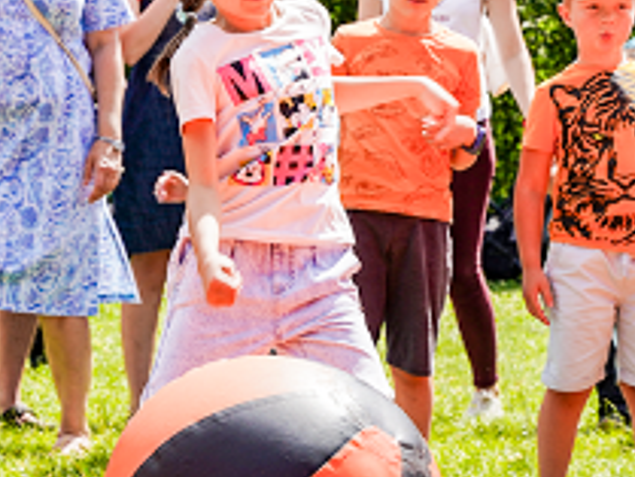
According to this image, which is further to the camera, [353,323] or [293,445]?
[353,323]

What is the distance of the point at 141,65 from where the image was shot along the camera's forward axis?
823 cm

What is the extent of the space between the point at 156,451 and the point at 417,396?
86.0 inches

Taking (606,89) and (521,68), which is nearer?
(606,89)

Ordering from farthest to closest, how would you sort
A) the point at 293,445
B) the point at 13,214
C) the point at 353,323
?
1. the point at 13,214
2. the point at 353,323
3. the point at 293,445

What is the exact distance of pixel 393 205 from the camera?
19.3 feet

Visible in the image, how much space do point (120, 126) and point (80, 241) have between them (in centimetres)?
49

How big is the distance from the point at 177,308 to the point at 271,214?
13.4 inches

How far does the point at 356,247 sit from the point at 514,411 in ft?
9.52

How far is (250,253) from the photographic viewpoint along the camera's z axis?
452cm

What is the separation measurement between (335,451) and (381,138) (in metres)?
2.34

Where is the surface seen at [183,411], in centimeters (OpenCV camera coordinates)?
(-29, 38, 392)

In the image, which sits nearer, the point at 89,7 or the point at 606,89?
the point at 606,89

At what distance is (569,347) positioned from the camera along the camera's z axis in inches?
223

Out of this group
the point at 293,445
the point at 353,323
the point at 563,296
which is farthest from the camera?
the point at 563,296

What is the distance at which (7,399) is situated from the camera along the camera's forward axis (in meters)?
7.89

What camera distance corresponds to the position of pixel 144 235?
7.82m

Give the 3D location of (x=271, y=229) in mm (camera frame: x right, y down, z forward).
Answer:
(-114, -23, 4488)

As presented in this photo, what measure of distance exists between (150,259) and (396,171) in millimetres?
2170

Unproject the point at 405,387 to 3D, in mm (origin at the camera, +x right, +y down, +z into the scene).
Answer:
(292, 493, 5956)

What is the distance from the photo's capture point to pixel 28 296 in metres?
7.02

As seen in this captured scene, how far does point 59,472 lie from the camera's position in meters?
6.75

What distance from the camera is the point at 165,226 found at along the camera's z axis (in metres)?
7.85
